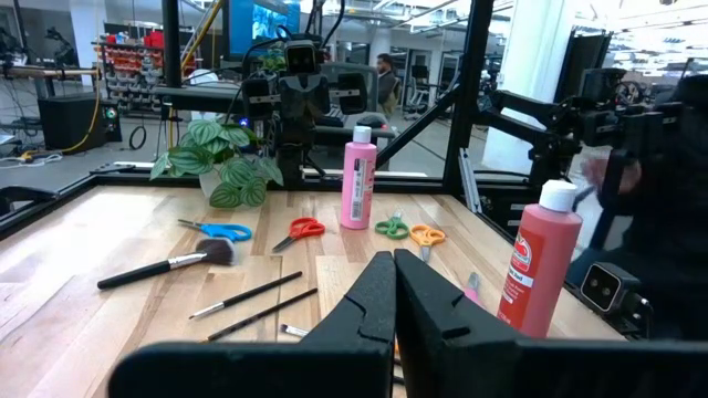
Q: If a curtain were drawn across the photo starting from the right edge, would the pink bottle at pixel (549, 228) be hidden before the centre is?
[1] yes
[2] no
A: 1
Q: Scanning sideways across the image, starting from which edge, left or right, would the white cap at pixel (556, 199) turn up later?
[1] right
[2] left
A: 2
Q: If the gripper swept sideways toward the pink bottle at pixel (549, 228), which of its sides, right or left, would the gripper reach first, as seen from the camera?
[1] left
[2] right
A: 1
